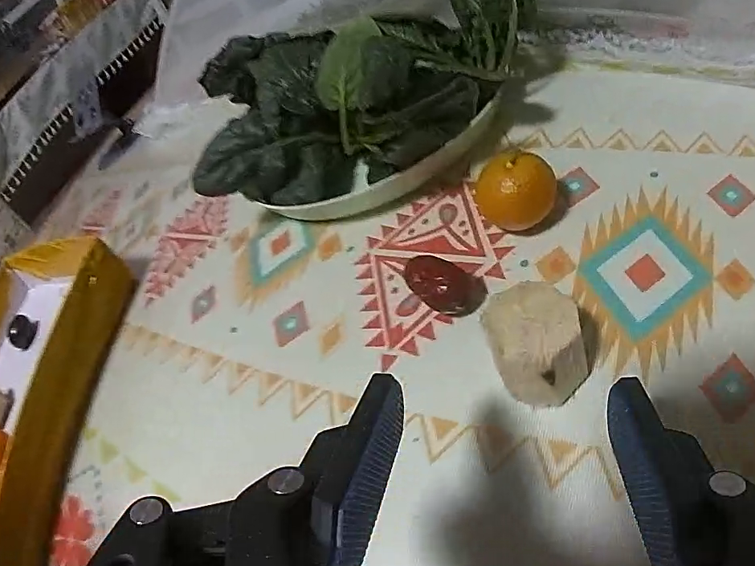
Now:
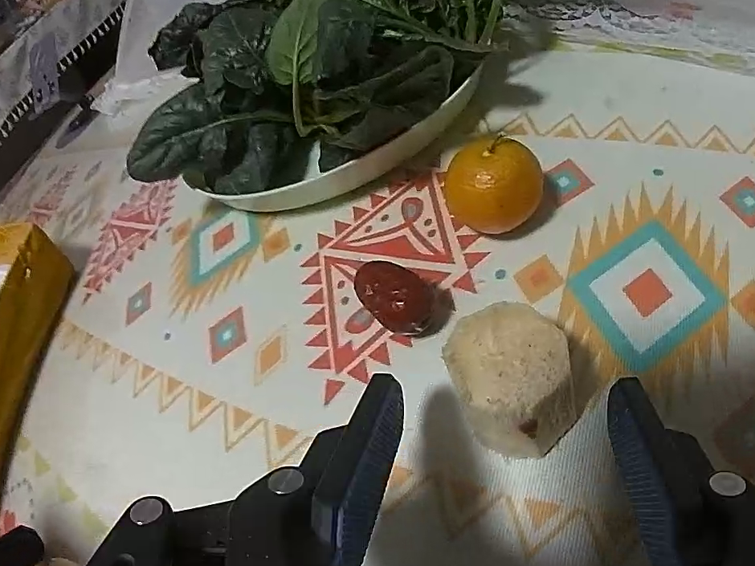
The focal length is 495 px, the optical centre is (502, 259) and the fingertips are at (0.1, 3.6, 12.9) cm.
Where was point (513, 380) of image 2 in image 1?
[536, 336]
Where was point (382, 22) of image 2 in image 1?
[415, 54]
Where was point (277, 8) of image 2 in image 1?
[320, 42]
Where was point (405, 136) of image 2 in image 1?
[439, 152]
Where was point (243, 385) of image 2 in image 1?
[308, 364]
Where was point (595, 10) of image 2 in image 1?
[599, 34]
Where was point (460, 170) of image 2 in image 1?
[487, 179]
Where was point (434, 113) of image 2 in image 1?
[463, 132]
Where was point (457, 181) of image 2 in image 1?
[485, 189]
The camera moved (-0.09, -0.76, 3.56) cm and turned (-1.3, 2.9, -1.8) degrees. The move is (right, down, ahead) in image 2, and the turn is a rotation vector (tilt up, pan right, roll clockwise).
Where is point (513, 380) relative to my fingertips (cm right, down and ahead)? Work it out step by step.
Same point in image 1: (536, 336)
Lens distortion: small
With the camera's turn undone = (536, 336) rotated by (1.3, -2.9, 1.8) degrees = (509, 325)
Shift in y = 325 − 380 = -55 px
Pixels from centre = 325 − 259 = 66 px
Depth = (focal length × move down − pixels from centre × move ahead) / shift = (495 × (-0.76) − 66 × 3.56) / (-55) = (-376.2 − 234.96) / (-55) = -611.16 / (-55) = 11.1 cm
Right of the camera = (x − centre x) × depth / focal length = (513 − 502) × 11.1 / 495 = 0.2 cm
Down from the camera = (y − centre y) × depth / focal length = (380 − 259) × 11.1 / 495 = 2.7 cm
From the fingertips = (right, down, depth) − fingertips = (0.2, 2.7, 11.1) − (0.1, 3.6, 12.9) = (0.1, -0.9, -1.8) cm
Would closing now pinch that exact spot? maybe
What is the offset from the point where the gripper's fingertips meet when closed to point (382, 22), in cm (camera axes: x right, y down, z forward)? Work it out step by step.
Same point in image 1: (415, 54)
Lens distortion: too large to triangulate
Depth by eye ≈ 17.2 cm
Right of the camera ≈ -4.6 cm
Down from the camera ≈ -9.2 cm
From the fingertips = (right, down, depth) − fingertips = (-4.6, -9.2, 17.2) − (0.1, 3.6, 12.9) = (-4.7, -12.8, 4.3) cm
Would closing now pinch that exact spot? no
